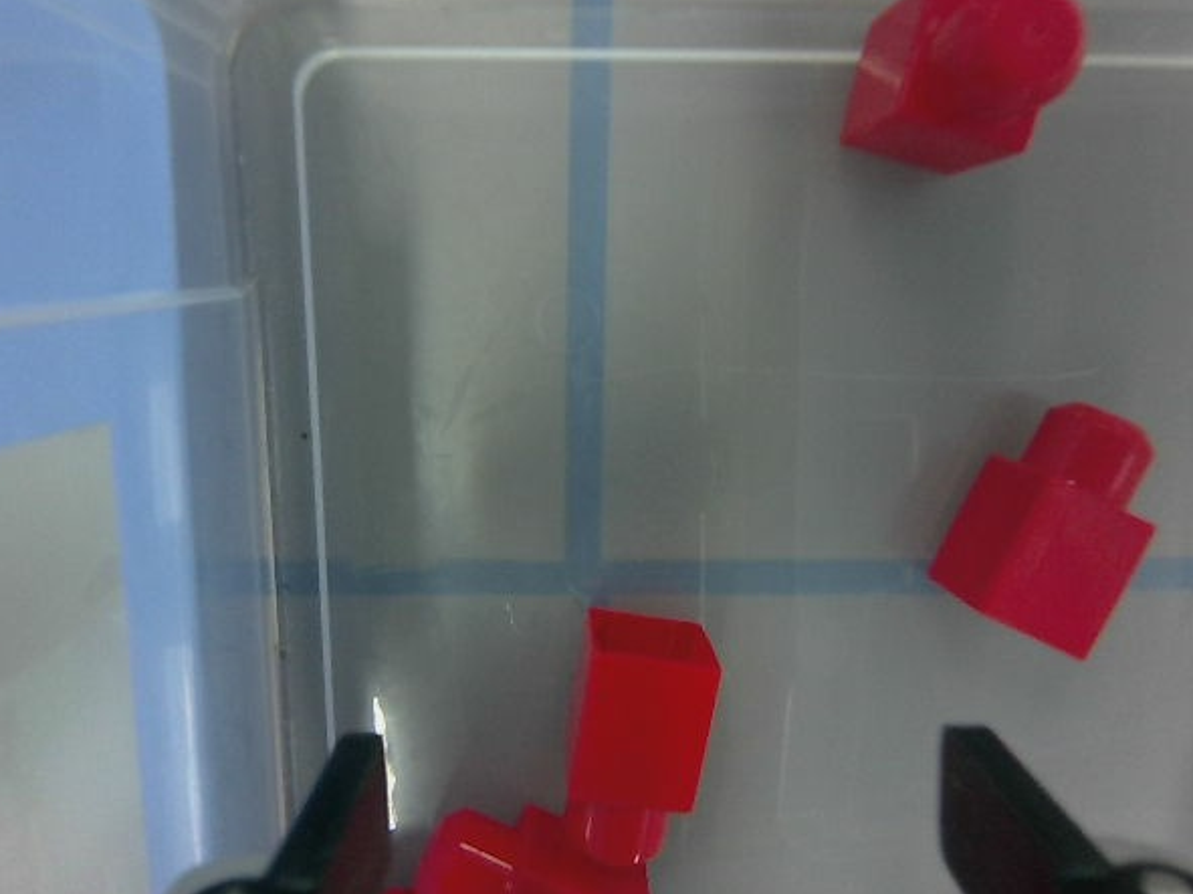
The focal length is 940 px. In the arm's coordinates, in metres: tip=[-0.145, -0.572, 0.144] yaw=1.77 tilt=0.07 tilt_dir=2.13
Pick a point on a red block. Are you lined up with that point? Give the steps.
Red block: pixel (642, 707)
Spot straight below the gripper: (602, 568)
Offset right in the picture ≈ 0.008 m
Offset up in the picture ≈ -0.028 m
Picture right, in the arm's axes = (cos(yaw), sin(yaw)) = (cos(1.77), sin(1.77)) = (-0.198, 0.980)
Picture up, in the arm's axes = (-sin(yaw), cos(yaw)) = (-0.980, -0.198)
Move = offset right × picture right + offset up × picture up = 0.008 × (-0.198, 0.980) + (-0.028) × (-0.980, -0.198) = (0.026, 0.013) m
Target = tip + move = (-0.145, -0.572) + (0.026, 0.013) = (-0.119, -0.559) m
Distance to move = √(0.026² + 0.013²) = 0.029 m
Lined up (within 0.02 m)? 0.029 ≥ 0.02, so no
